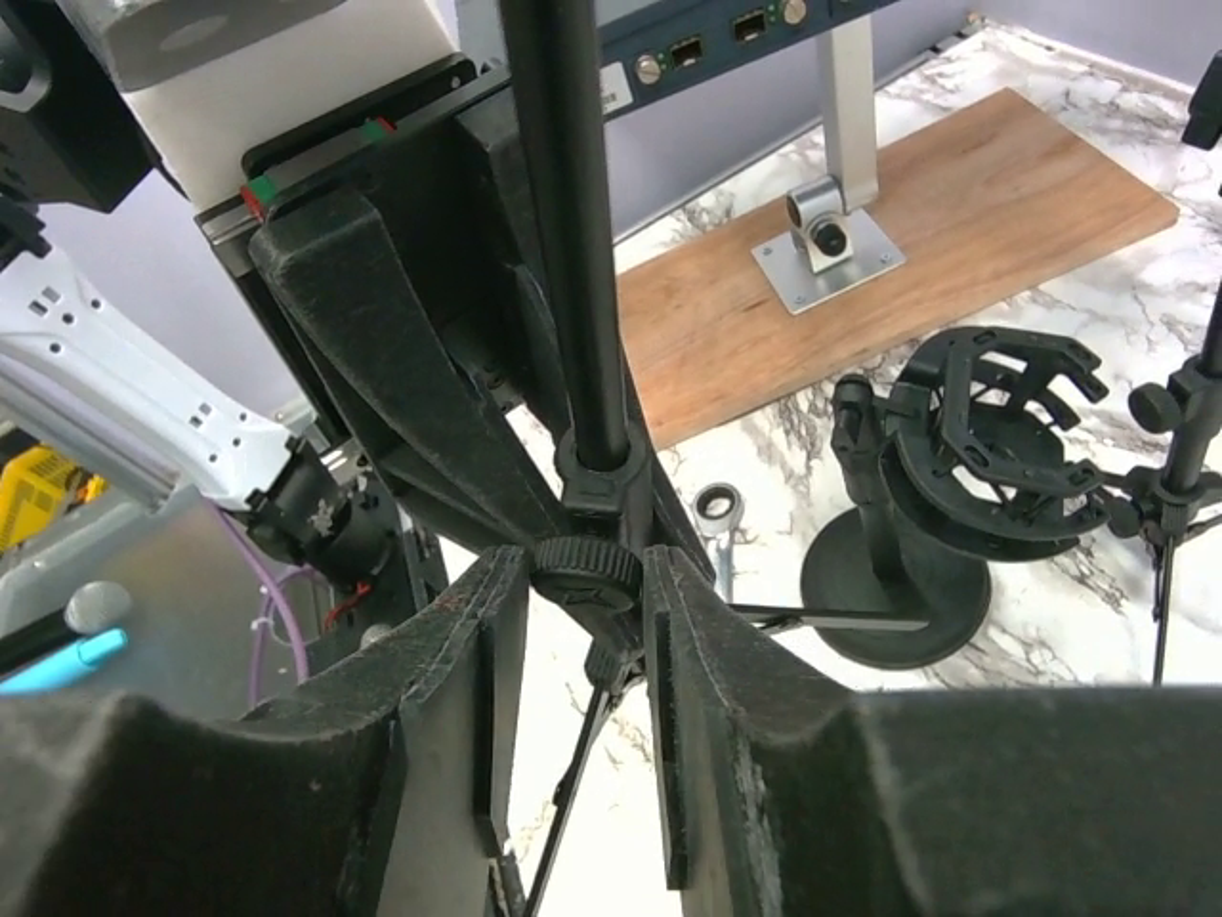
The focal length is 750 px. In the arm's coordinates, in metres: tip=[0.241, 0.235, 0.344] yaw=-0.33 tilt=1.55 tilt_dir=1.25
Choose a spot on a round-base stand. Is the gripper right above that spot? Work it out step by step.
Round-base stand: pixel (948, 587)
Going straight down, the gripper lands at: (585, 561)
Gap right in the image ≈ 0.093 m
Gap up in the image ≈ 0.140 m (measured parallel to the ground, though from here the point appears below the landing spot)
Image right, in the arm's axes = (cos(yaw), sin(yaw)) = (cos(-0.33), sin(-0.33)) = (0.946, -0.324)
Image up, in the arm's axes = (-sin(yaw), cos(yaw)) = (0.324, 0.946)
Move = gap right × image right + gap up × image up = 0.093 × (0.946, -0.324) + 0.140 × (0.324, 0.946) = (0.133, 0.102) m
New position = tip + move = (0.241, 0.235) + (0.133, 0.102) = (0.374, 0.337) m
Distance to move = √(0.133² + 0.102²) = 0.168 m
Lined up (within 0.02 m)? 0.168 ≥ 0.02, so no
